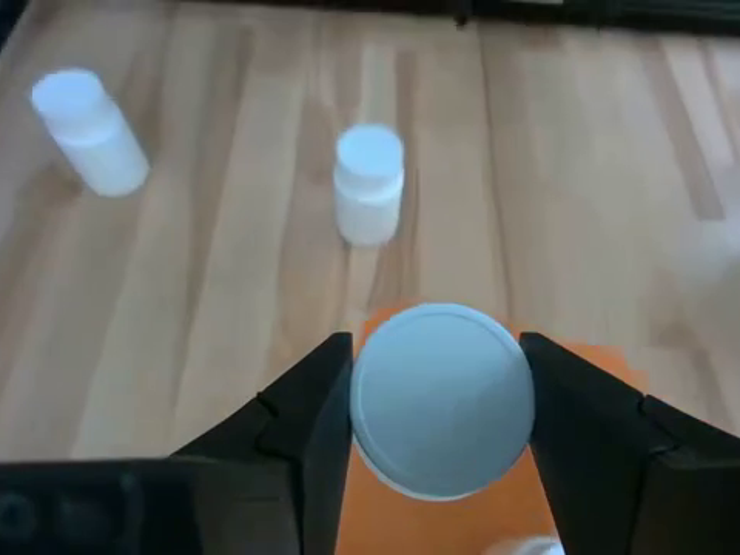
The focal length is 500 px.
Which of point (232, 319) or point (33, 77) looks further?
point (33, 77)

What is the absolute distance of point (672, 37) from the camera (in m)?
0.429

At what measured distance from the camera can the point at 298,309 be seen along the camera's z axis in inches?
11.83

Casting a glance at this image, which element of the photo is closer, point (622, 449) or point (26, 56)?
point (622, 449)

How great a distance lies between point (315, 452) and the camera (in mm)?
72

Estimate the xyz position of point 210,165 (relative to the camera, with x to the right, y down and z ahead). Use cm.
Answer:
(-10.8, -7.6, 34.9)

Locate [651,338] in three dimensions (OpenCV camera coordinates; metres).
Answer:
(0.173, 0.037, 0.296)

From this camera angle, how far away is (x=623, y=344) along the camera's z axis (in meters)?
0.295

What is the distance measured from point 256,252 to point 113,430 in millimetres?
125

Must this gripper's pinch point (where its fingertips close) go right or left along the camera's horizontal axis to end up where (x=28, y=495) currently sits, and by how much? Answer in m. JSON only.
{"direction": "left", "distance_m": 0.041}

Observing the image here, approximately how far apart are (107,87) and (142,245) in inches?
5.77

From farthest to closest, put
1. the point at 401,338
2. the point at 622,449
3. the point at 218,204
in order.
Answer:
the point at 218,204, the point at 401,338, the point at 622,449

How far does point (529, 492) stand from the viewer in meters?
0.255

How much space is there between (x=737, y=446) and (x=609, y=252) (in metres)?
0.293

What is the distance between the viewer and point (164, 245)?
31.8 cm

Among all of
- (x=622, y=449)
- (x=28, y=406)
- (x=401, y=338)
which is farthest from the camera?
(x=28, y=406)

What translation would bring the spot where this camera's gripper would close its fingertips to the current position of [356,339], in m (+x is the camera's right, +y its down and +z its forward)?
(-0.024, 0.018, 0.184)

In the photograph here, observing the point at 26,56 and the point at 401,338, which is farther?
the point at 26,56

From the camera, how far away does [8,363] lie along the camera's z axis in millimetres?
282

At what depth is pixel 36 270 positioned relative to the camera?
0.308m

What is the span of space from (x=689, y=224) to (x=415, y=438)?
33.1 cm

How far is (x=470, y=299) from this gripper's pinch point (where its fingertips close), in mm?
203

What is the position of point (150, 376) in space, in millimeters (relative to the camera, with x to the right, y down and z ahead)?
(-119, 54, 280)

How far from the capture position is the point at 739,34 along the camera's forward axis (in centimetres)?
43.3

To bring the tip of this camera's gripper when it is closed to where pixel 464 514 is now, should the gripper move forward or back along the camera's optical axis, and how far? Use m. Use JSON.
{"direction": "forward", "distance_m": 0.142}

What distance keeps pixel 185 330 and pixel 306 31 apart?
10.63 inches

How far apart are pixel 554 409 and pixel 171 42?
427 millimetres
